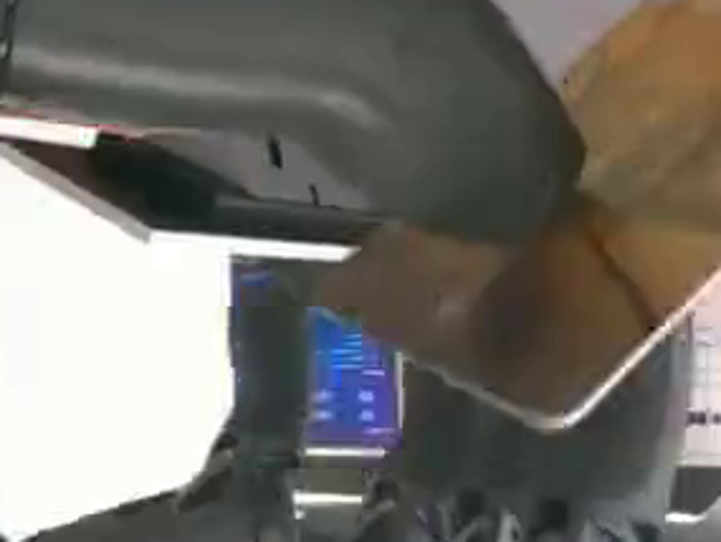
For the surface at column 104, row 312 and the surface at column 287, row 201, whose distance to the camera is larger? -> The surface at column 104, row 312.
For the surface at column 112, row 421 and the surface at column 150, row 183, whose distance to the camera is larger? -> The surface at column 112, row 421.
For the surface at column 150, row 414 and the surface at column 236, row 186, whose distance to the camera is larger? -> The surface at column 150, row 414.
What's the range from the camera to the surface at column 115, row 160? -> ~1.3 m.
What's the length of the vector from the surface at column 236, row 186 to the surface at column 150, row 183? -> ~0.1 m.
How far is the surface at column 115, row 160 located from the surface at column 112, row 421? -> ~2.3 m.
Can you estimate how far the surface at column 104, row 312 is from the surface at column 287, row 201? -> ~2.3 m.
